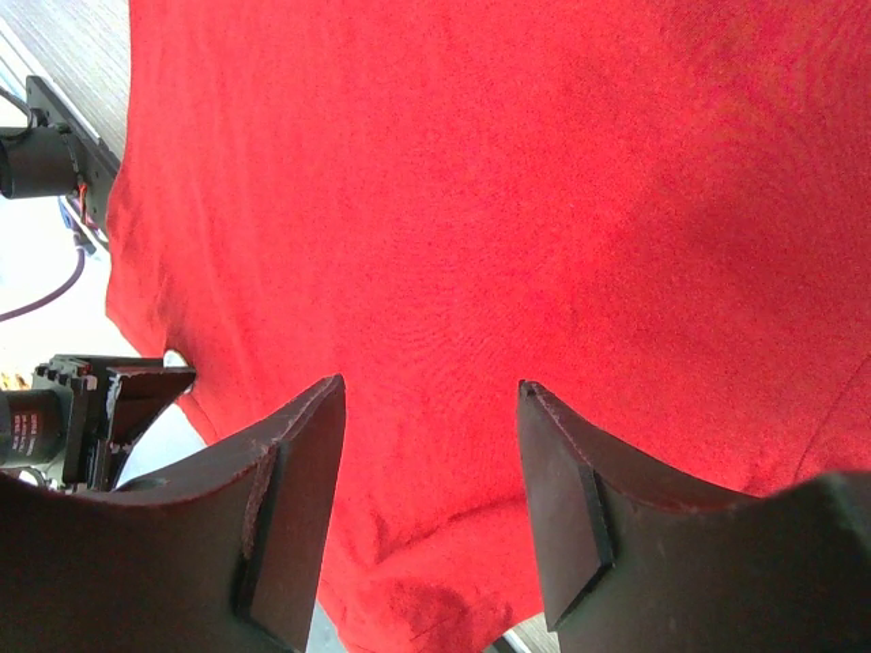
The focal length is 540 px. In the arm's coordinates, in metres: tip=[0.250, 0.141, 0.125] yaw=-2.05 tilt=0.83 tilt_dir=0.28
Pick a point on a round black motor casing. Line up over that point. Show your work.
Round black motor casing: pixel (31, 431)
Spot straight below the gripper: (584, 306)
Gap right in the picture ≈ -0.346 m
Gap up in the picture ≈ -0.125 m
Picture right, in the arm's axes = (cos(yaw), sin(yaw)) = (cos(-2.05), sin(-2.05)) = (-0.461, -0.887)
Picture up, in the arm's axes = (-sin(yaw), cos(yaw)) = (0.887, -0.461)
Move = gap right × picture right + gap up × picture up = -0.346 × (-0.461, -0.887) + (-0.125) × (0.887, -0.461) = (0.049, 0.365) m
New position = tip + move = (0.250, 0.141) + (0.049, 0.365) = (0.299, 0.506) m
Distance to move = √(0.049² + 0.365²) = 0.368 m
Lined up before moving (within 0.02 m)? 0.368 ≥ 0.02, so no
